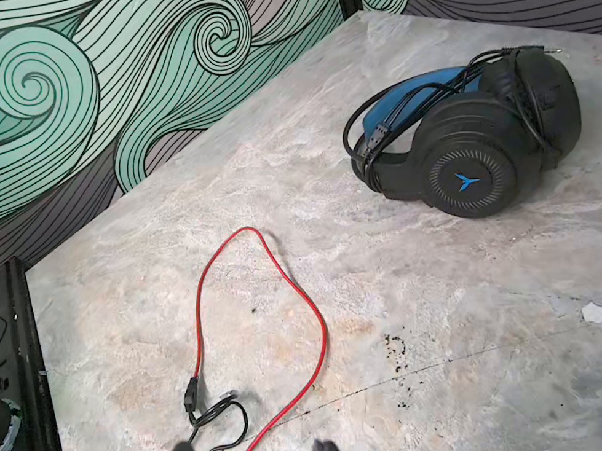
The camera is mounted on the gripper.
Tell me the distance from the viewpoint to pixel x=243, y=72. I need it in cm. Maybe 74 cm.
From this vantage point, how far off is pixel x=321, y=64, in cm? I'd say 70 cm.
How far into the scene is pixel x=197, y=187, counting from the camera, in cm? It's about 59 cm away.
